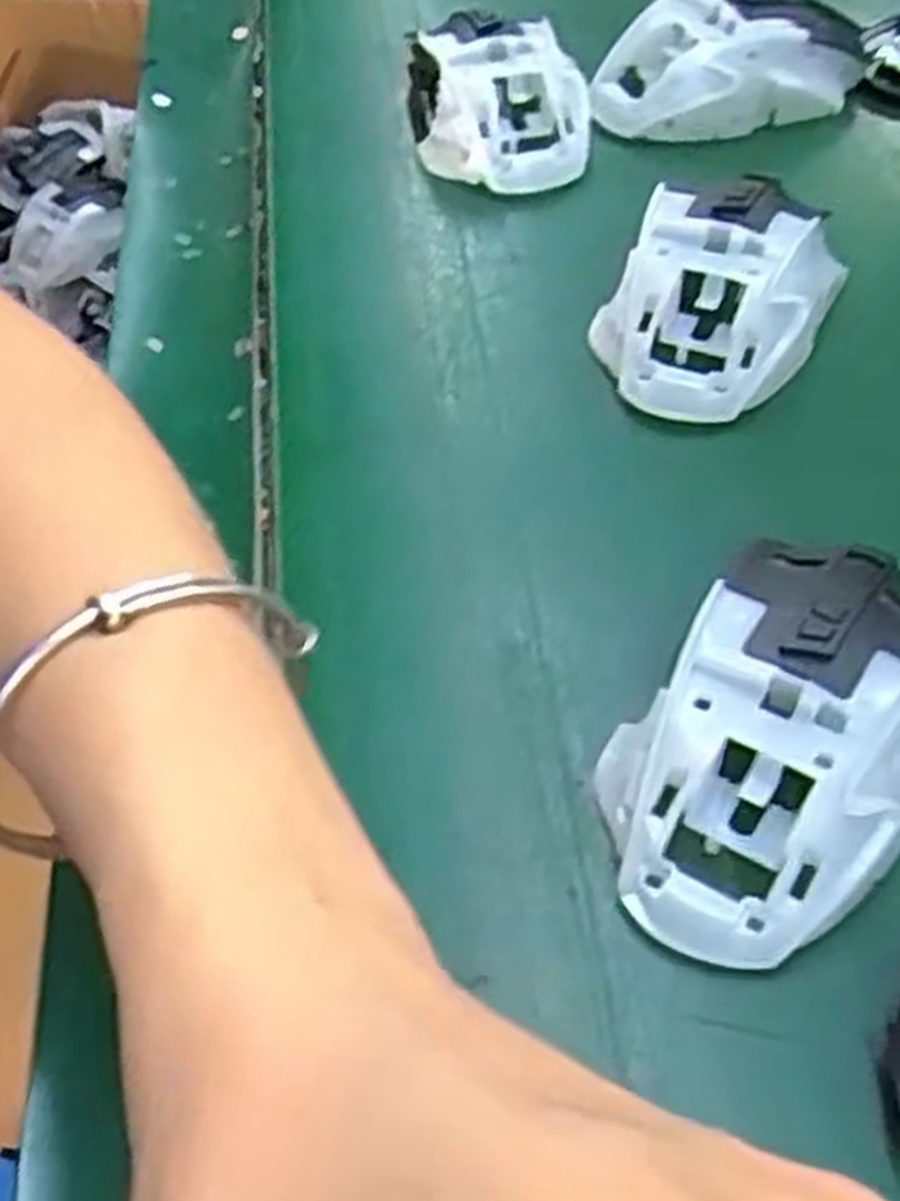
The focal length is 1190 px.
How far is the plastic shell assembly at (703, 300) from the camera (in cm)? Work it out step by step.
Edge pixels: (775, 180), (662, 418)
Real size: about 8.3 cm
Size in pixels = sqrt((775 - 662)^2 + (418 - 180)^2) = 263 px
Depth = focal length * real size / size in pixels = 1190 * 8.3 / 263 = 37.6 cm
